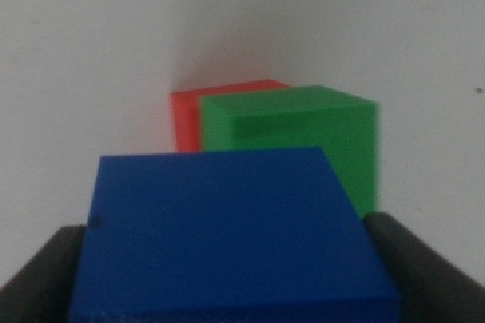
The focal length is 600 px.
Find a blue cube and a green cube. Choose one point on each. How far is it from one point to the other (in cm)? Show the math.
Blue cube: at (230, 267), depth ≈ 9.7 cm
Green cube: at (305, 115), depth ≈ 18.9 cm
Offset in the image plane ≈ 3.5 cm
Depth offset = 18.9 - 9.7 = 9.2 cm
Distance = √(offset in the image plane² + depth offset²) = √(3.5² + 9.2²) = 9.8 cm
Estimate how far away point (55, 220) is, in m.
0.27
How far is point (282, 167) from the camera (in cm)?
13.9
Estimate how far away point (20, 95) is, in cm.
26.3
